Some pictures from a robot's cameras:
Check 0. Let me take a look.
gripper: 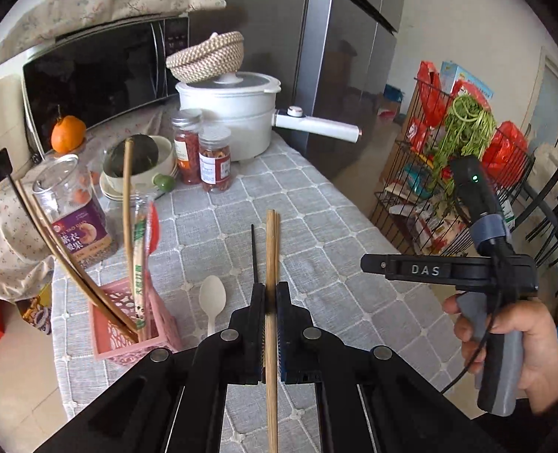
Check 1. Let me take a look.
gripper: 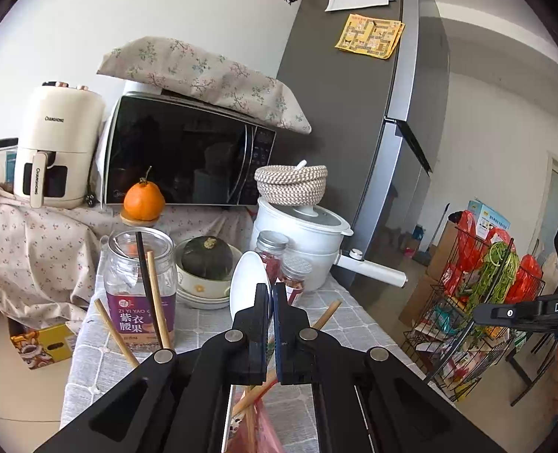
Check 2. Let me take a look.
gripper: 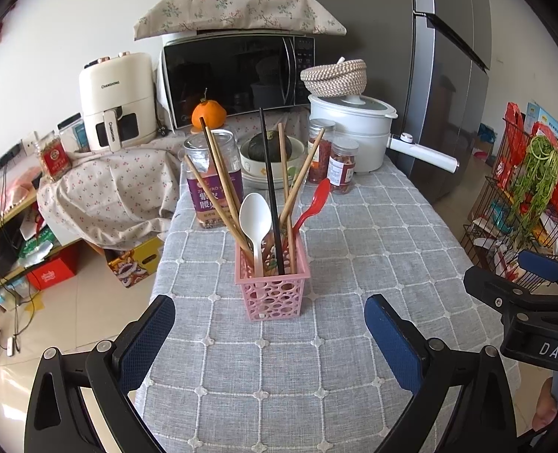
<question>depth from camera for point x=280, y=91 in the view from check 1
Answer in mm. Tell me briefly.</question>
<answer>569 millimeters.</answer>
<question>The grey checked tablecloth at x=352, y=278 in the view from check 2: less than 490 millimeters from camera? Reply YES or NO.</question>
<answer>YES</answer>
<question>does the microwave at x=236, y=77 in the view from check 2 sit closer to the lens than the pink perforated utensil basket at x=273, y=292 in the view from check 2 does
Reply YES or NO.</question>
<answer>NO</answer>
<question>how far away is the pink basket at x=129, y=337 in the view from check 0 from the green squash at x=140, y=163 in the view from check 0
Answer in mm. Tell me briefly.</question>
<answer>The distance is about 298 millimeters.</answer>
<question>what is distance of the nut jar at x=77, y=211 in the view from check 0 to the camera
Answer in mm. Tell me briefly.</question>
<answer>Somewhere near 217 millimeters.</answer>
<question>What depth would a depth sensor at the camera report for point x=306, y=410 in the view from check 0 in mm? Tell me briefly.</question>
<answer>Looks like 196 millimeters.</answer>
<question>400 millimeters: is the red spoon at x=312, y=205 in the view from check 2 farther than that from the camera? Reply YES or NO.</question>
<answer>NO</answer>
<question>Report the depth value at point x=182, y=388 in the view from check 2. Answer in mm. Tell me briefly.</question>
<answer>Looks like 209 millimeters.</answer>
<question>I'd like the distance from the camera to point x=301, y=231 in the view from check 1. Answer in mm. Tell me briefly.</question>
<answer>Looks like 468 millimeters.</answer>
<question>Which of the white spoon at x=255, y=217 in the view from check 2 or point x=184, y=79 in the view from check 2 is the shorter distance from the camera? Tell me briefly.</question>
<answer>The white spoon at x=255, y=217 in the view from check 2 is in front.</answer>
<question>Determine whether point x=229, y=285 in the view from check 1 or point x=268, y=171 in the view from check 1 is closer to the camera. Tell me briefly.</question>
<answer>Point x=229, y=285 in the view from check 1 is closer to the camera.</answer>
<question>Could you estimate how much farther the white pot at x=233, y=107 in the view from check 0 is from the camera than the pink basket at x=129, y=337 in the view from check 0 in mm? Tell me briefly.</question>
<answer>It's 203 millimeters farther away.</answer>
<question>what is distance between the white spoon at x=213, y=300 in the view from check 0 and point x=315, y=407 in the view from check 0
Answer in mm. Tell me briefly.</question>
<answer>That's roughly 187 millimeters.</answer>
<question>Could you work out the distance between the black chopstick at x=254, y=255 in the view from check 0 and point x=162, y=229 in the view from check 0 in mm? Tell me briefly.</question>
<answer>Close to 167 millimeters.</answer>
